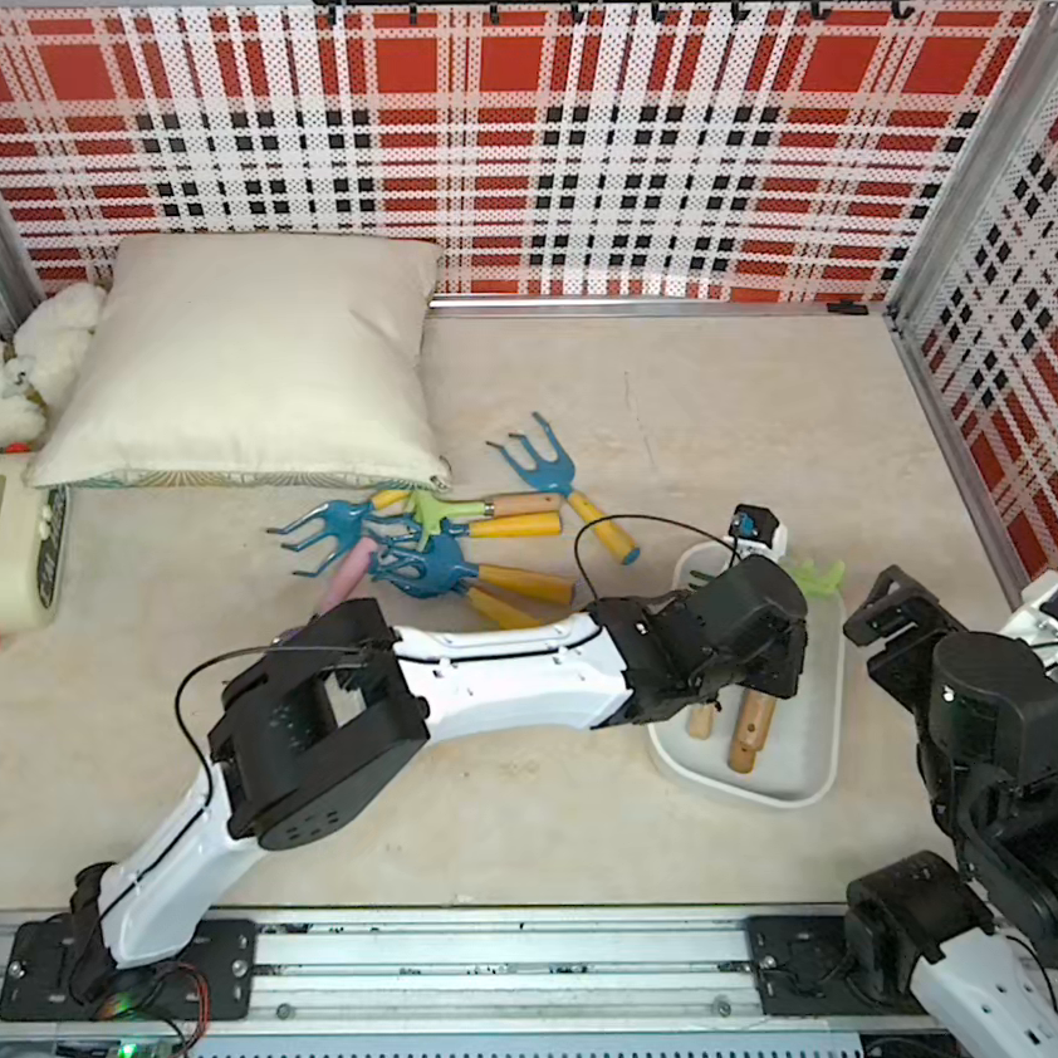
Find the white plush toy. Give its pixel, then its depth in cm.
(1, 383), 105.3 cm
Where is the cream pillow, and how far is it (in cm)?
(253, 359), 102.0 cm
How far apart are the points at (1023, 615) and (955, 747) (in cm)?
13.2
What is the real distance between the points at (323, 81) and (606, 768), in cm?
77.5
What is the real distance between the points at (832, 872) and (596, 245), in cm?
76.8
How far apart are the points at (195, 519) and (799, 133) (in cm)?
83.2
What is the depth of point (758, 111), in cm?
106.7
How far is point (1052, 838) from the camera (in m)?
0.508
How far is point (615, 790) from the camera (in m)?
0.850
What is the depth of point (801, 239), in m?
1.215
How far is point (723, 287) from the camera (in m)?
1.281
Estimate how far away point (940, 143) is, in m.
1.090
